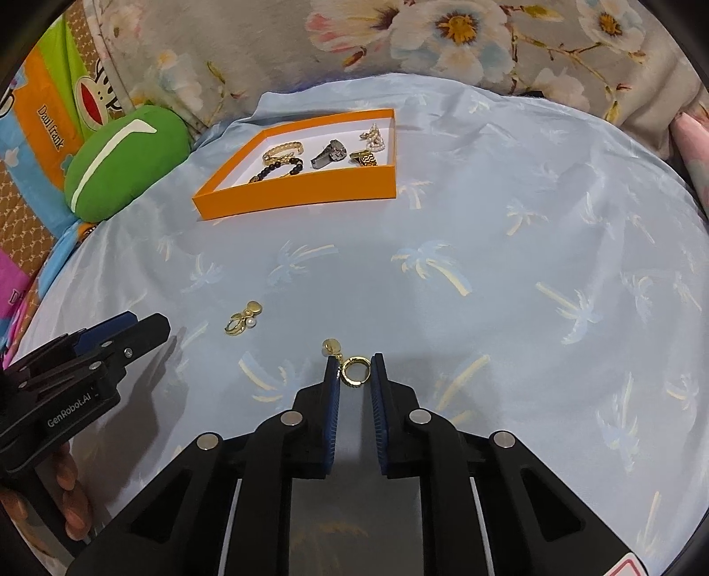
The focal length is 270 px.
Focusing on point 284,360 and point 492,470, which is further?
point 284,360

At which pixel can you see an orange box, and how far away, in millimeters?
(306,188), 222 millimeters

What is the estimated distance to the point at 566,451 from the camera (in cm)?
8.2

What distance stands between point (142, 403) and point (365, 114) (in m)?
0.413

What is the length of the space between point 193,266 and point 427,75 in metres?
0.487

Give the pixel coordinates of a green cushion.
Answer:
[126,162]

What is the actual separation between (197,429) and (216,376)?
3.4 cm

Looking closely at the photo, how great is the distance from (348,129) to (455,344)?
35.1cm

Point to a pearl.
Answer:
(243, 317)

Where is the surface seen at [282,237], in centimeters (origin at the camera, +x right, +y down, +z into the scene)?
(-5.9, -4.8, 21.0)

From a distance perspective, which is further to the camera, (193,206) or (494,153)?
(193,206)

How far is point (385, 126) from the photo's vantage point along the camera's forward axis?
0.336 m

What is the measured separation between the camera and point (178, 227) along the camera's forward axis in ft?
0.867

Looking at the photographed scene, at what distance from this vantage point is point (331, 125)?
345 millimetres

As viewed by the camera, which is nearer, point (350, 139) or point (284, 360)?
point (284, 360)

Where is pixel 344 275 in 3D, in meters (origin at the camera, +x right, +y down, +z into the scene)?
(-0.007, -0.014, 0.172)

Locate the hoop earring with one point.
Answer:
[353,370]

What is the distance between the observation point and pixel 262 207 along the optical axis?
24.0 cm

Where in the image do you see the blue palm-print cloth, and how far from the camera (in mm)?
(510, 266), 155 mm

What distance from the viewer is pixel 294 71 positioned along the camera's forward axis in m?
0.388

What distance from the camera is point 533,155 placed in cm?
23.6

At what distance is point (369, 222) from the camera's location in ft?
0.670
